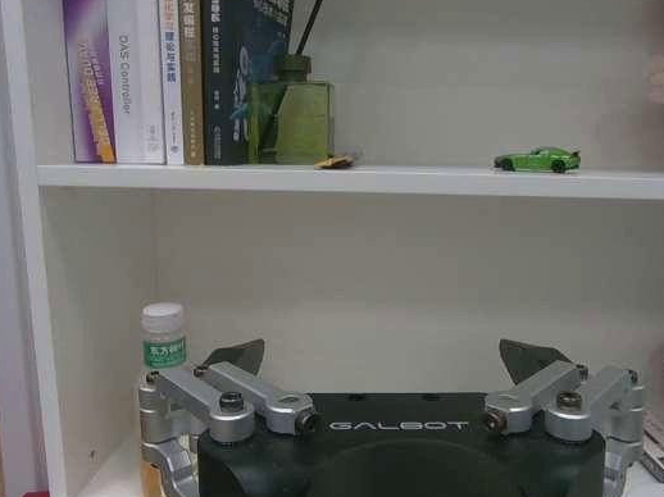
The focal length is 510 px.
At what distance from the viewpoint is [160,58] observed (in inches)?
19.15

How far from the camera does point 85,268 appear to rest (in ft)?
1.803

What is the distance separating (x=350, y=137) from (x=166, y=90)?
25.7 cm

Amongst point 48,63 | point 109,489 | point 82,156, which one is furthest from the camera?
point 109,489

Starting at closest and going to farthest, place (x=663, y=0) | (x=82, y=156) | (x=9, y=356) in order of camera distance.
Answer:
(x=82, y=156) → (x=663, y=0) → (x=9, y=356)

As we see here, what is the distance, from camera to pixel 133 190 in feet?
2.089

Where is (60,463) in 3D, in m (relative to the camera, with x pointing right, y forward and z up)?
(-0.271, 0.524, -0.215)

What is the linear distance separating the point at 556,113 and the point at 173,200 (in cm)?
52.9

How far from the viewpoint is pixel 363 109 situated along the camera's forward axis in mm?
662

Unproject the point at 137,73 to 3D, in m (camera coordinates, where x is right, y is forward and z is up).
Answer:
(-0.188, 0.495, 0.170)

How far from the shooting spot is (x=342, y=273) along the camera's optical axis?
2.331ft

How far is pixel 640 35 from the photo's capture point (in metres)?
0.615

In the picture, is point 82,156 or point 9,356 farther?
point 9,356

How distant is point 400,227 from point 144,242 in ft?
1.129

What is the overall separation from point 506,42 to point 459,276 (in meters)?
0.314

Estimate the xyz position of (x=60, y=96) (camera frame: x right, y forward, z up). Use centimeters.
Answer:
(-26.2, 49.6, 14.7)

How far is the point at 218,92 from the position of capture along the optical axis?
487 mm

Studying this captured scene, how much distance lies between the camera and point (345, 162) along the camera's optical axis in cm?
48.9

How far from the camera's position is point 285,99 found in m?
0.544

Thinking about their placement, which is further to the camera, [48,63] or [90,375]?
[90,375]

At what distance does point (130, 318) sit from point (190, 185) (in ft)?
0.903

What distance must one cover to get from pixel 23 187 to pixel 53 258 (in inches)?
2.84

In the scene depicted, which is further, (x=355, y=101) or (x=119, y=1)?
(x=355, y=101)
